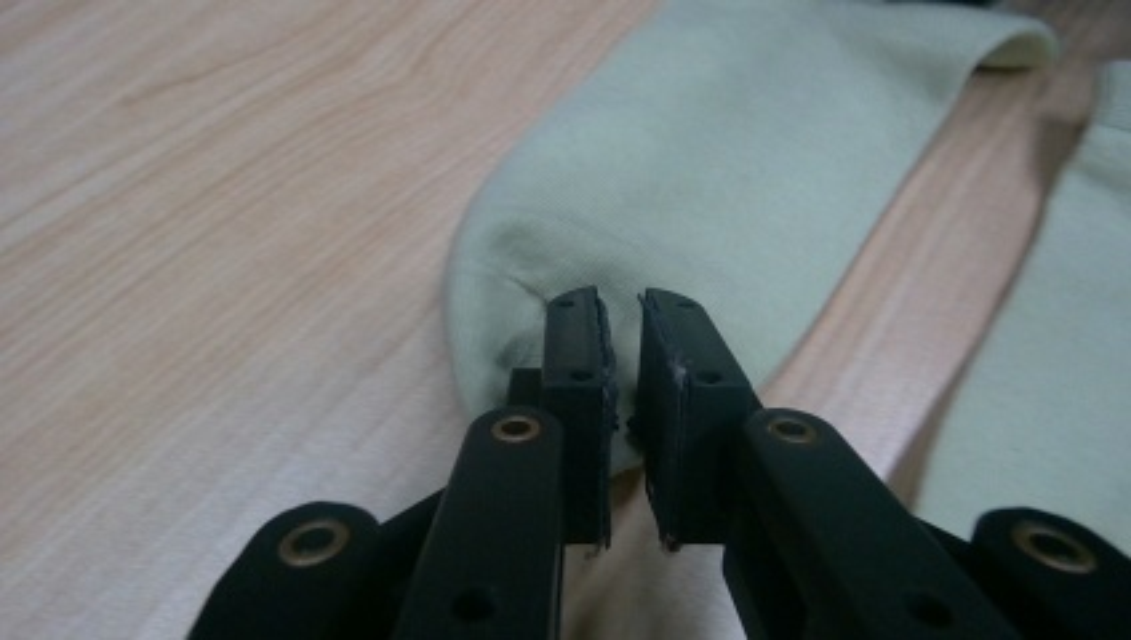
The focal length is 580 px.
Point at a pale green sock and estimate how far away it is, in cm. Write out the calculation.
Location: (697, 182)
Edge pixels: (594, 75), (834, 287)
Span in the image = sqrt((834 - 594)**2 + (287 - 75)**2) = 320 px
Real span ~ 7.4 cm
Distance from the camera = focal length * real span / span in the image = 580 * 7.4 / 320 = 13.4 cm
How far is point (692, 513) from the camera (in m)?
0.076
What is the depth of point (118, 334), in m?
0.116
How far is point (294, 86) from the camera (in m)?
0.145
